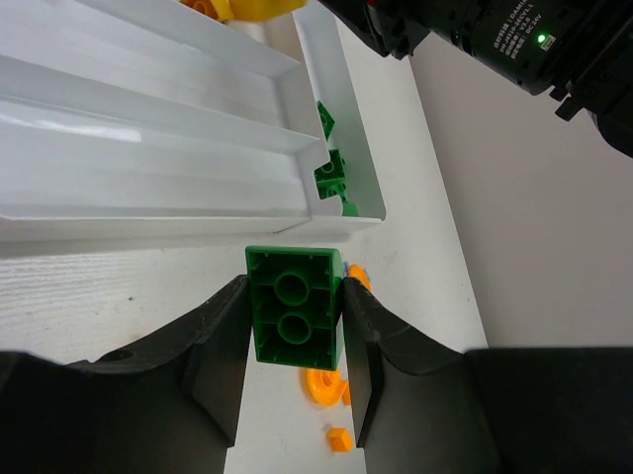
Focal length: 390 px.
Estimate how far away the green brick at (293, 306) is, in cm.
14.9
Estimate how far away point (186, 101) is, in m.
0.292
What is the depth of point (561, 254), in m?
0.665
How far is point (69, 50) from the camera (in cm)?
23.1
